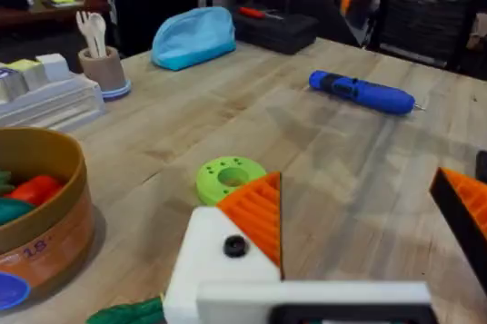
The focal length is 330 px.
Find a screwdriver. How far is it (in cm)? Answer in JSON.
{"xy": [385, 99], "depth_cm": 60.3}
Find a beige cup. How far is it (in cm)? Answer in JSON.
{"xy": [103, 68], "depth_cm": 52.4}
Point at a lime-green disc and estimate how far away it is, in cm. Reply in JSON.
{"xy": [228, 171], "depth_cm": 41.8}
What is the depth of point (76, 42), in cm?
160.0
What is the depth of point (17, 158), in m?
0.32
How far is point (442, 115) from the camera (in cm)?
64.6
